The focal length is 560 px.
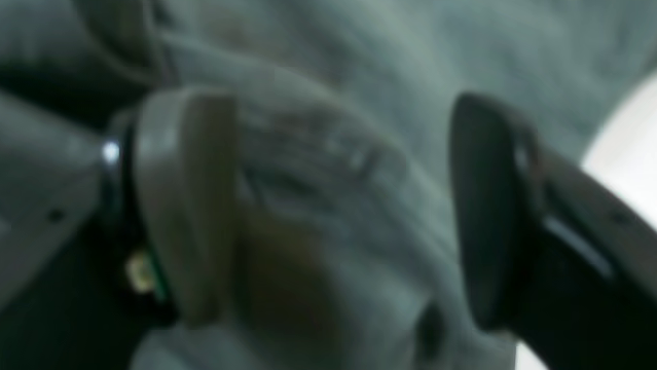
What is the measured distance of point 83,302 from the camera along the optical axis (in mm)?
77

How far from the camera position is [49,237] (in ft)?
0.243

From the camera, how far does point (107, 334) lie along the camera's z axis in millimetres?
83

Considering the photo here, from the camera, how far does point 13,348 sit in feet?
0.208

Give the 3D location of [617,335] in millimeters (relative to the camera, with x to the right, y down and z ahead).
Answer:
(34, 18, 66)

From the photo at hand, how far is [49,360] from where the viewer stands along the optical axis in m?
0.070

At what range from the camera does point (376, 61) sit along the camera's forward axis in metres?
0.129

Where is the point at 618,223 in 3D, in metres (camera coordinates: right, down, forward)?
(0.038, 0.005, 0.073)

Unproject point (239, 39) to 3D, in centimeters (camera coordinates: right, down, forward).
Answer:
(-2.1, -3.4, 13.0)

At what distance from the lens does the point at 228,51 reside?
129 mm

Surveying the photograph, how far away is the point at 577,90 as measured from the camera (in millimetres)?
137

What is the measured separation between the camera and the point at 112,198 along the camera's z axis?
0.263ft
